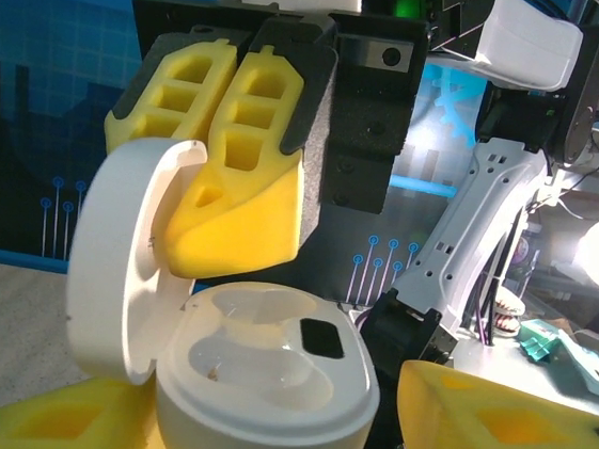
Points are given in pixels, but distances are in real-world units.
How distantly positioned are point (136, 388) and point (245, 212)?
42 mm

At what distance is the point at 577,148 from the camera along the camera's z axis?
1.373 ft

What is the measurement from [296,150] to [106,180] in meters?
0.043

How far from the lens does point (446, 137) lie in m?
0.692

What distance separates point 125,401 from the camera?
2.77 inches

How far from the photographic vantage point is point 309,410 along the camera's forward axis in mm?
72

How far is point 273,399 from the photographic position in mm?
73

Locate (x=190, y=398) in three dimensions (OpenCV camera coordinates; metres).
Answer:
(-0.019, 0.030, 0.070)

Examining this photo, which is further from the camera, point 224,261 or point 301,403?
point 224,261

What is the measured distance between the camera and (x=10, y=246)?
68.8 centimetres

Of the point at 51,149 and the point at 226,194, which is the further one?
the point at 51,149

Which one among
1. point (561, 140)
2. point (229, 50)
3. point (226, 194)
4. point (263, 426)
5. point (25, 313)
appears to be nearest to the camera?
point (263, 426)

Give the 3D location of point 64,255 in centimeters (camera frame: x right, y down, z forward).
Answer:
(-40.6, 5.4, 69.8)

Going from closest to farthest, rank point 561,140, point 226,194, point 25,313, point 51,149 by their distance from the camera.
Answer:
point 226,194 < point 561,140 < point 25,313 < point 51,149

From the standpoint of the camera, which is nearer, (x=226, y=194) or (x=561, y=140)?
(x=226, y=194)

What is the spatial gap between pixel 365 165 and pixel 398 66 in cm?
3.5

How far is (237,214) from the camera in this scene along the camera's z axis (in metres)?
0.094

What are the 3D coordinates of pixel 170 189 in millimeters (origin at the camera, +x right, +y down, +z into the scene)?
(-27, -7, 86)

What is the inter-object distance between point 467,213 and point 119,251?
0.390m

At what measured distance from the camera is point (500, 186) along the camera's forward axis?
0.404 m

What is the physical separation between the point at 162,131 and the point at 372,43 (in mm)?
75

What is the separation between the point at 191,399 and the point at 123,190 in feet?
0.124

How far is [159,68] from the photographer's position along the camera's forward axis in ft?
0.374
